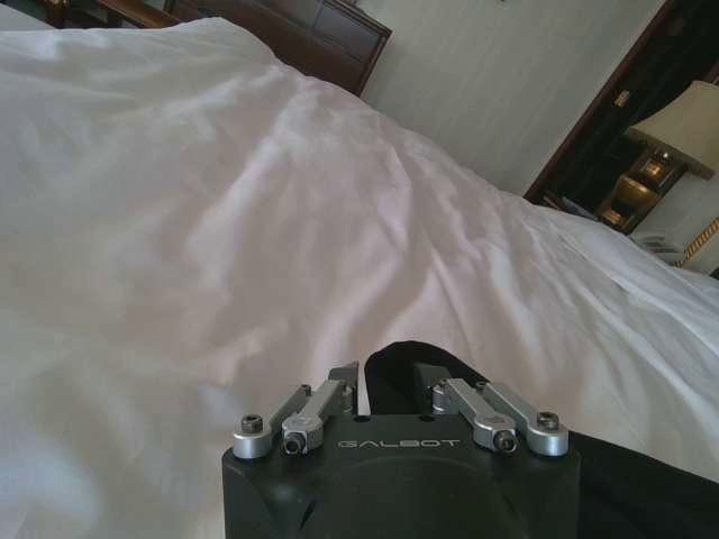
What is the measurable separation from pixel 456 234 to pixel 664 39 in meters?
3.253

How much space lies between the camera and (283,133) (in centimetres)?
58.6

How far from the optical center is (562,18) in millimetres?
2911

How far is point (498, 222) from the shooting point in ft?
2.754

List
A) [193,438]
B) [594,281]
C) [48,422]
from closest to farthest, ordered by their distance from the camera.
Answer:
[48,422] → [193,438] → [594,281]

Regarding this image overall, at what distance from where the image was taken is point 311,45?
2.471 metres

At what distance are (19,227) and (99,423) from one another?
12.7cm

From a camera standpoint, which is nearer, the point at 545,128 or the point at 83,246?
the point at 83,246

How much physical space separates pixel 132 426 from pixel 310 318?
0.147 meters

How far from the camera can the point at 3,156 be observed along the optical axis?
0.794ft

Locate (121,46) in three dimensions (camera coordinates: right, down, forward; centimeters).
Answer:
(-27.8, -26.5, 50.9)

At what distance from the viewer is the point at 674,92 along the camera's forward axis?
289.5 cm

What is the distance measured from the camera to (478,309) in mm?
415

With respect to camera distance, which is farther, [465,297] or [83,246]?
[465,297]

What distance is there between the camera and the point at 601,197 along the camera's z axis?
126.84 inches

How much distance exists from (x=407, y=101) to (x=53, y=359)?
323.5cm

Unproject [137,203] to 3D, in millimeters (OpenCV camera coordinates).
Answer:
(-147, -47, 290)
